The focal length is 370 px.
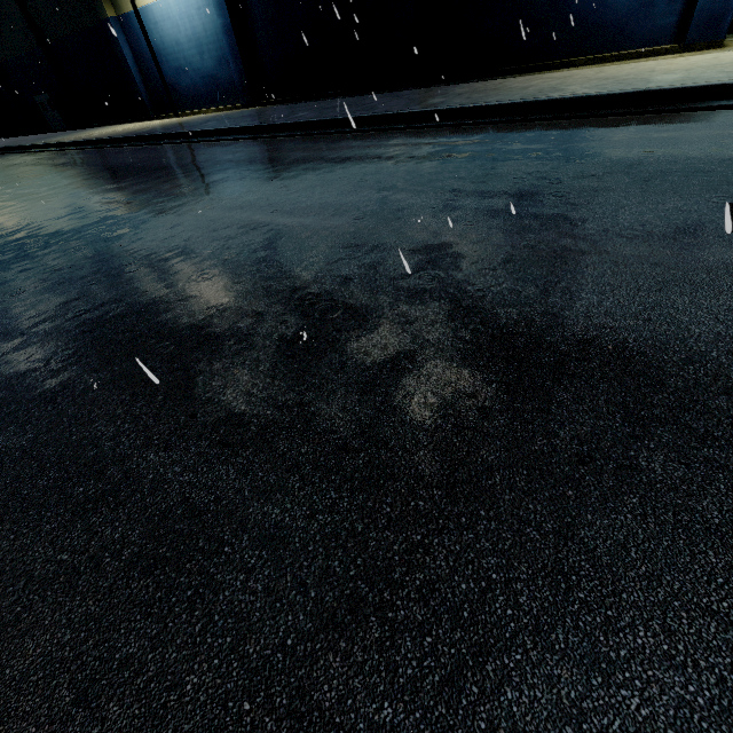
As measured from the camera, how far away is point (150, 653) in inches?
45.9

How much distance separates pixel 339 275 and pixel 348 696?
2633mm

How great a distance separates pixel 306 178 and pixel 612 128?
15.6 ft

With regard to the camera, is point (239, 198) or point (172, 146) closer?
point (239, 198)

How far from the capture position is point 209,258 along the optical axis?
12.3 feet

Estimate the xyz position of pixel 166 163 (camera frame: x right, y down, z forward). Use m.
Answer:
(-5.08, -5.17, 9.31)

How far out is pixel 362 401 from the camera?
1.89 m

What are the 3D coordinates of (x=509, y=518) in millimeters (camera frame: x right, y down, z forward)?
(519, 552, 1333)

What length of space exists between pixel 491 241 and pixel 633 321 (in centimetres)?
141

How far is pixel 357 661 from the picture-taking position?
42.4 inches

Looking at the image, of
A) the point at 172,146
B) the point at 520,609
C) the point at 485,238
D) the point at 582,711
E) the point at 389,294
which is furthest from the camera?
the point at 172,146

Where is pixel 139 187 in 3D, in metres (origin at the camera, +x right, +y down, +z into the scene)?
(-4.54, -3.58, 7.32)

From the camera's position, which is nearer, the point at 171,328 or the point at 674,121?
the point at 171,328

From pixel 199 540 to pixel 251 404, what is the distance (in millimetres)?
727

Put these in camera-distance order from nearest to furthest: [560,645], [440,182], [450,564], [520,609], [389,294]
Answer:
[560,645] < [520,609] < [450,564] < [389,294] < [440,182]

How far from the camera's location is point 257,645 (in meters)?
1.14

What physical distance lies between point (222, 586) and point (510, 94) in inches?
412

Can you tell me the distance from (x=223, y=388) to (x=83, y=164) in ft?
46.5

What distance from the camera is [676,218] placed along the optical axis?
9.80 ft

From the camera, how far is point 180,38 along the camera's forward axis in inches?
822

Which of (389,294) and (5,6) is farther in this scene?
(5,6)

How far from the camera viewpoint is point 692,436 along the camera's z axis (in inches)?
58.2

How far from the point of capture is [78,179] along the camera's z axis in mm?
9312
